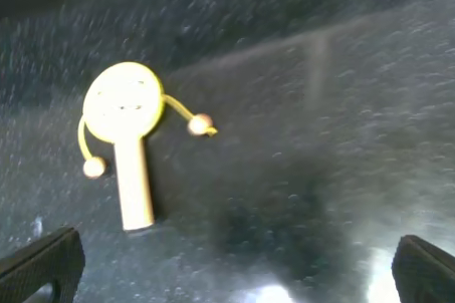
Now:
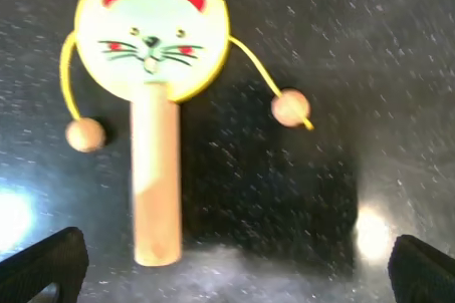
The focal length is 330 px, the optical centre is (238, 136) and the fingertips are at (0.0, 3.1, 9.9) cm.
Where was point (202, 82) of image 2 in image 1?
[152, 124]
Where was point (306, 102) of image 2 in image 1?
[207, 118]
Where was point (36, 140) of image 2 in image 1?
[70, 179]
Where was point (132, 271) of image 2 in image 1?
[130, 249]
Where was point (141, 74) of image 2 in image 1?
[116, 126]
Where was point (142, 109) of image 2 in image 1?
[119, 144]
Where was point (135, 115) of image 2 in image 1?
[116, 149]
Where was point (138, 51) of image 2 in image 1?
[114, 115]
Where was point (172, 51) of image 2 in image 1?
[131, 110]
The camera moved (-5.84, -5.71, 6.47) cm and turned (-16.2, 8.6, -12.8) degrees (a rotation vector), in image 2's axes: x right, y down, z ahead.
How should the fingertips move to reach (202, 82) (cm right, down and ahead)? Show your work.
Same point in image 1: (152, 124)
Lens distortion: small
With the camera's turn undone = (152, 124) rotated by (16.2, -8.6, 12.8) degrees = (106, -3)
Disparity in x = 106 − 202 = -96 px
Pixels from centre = 106 − 238 = -132 px
Depth = (focal length × move right − pixels from centre × move ahead) / disparity = (330 × (-5.84) − (-132) × 6.47) / (-96) = (-1927.2 − (-854.04)) / (-96) = -1073.16 / (-96) = 11.2 cm
Right of the camera = (x − centre x) × depth / focal length = (202 − 238) × 11.2 / 330 = -1.2 cm
Down from the camera = (y − centre y) × depth / focal length = (82 − 136) × 11.2 / 330 = -1.8 cm
From the fingertips = (right, down, depth) − fingertips = (-1.2, -1.8, 11.2) − (0.0, 3.1, 9.9) = (-1.2, -4.9, 1.3) cm
Would closing now pinch that exact spot? no
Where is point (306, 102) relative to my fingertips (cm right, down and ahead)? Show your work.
Same point in image 1: (207, 118)
Lens distortion: small
With the camera's turn undone = (207, 118) rotated by (16.2, -8.6, 12.8) degrees = (169, 6)
Disparity in x = 169 − 306 = -137 px
Pixels from centre = 169 − 238 = -69 px
Depth = (focal length × move right − pixels from centre × move ahead) / disparity = (330 × (-5.84) − (-69) × 6.47) / (-137) = (-1927.2 − (-446.43)) / (-137) = -1480.77 / (-137) = 10.8 cm
Right of the camera = (x − centre x) × depth / focal length = (306 − 238) × 10.8 / 330 = 2.2 cm
Down from the camera = (y − centre y) × depth / focal length = (102 − 136) × 10.8 / 330 = -1.1 cm
From the fingertips = (right, down, depth) − fingertips = (2.2, -1.1, 10.8) − (0.0, 3.1, 9.9) = (2.2, -4.2, 0.9) cm
Would closing now pinch that exact spot? no
